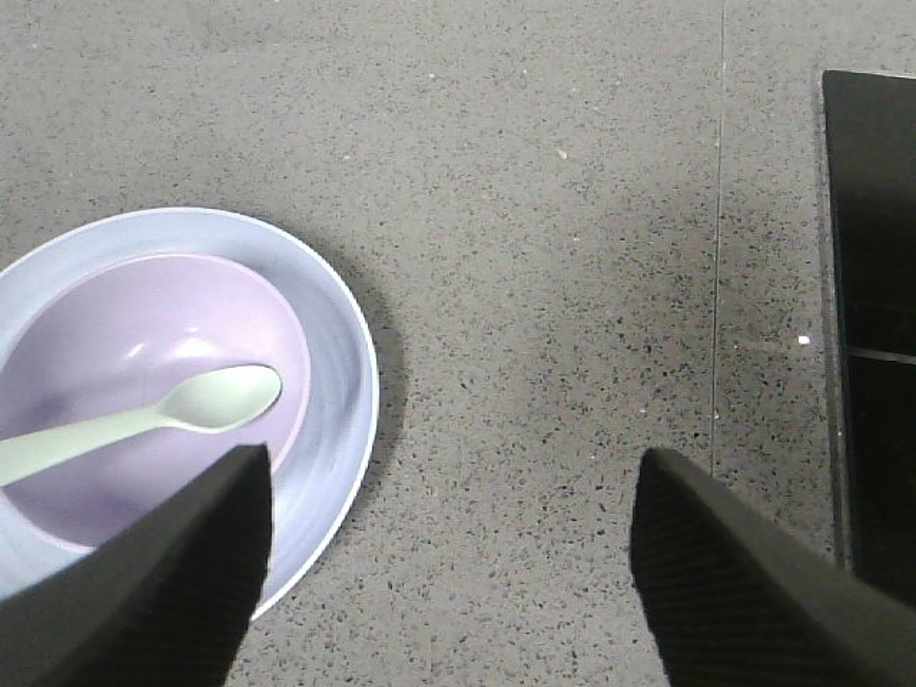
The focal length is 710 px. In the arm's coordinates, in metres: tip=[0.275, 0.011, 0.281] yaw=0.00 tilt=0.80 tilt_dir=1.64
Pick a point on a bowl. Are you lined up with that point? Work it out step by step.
Bowl: pixel (158, 321)
Where the gripper would land if it went straight down: (477, 586)
Offset right in the picture ≈ -0.156 m
Offset up in the picture ≈ 0.119 m
Picture right, in the arm's axes = (cos(yaw), sin(yaw)) = (cos(0.00), sin(0.00)) = (1.000, 0.000)
Picture up, in the arm's axes = (-sin(yaw), cos(yaw)) = (0.000, 1.000)
Move = offset right × picture right + offset up × picture up = -0.156 × (1.000, 0.000) + 0.119 × (0.000, 1.000) = (-0.156, 0.119) m
Target = tip + move = (0.275, 0.011) + (-0.156, 0.119) = (0.119, 0.130) m
Distance to move = √((-0.156)² + 0.119²) = 0.196 m
Lined up (within 0.02 m)? 0.196 ≥ 0.02, so no
